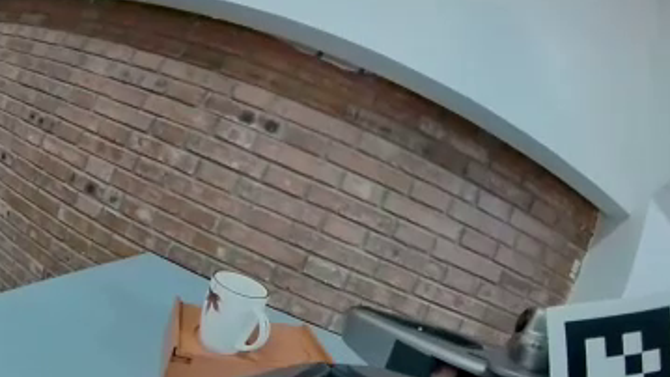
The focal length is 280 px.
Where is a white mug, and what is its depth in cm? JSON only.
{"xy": [236, 301], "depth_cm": 31.2}
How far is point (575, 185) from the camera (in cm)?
62.5
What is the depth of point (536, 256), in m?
0.709
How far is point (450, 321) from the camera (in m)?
0.717
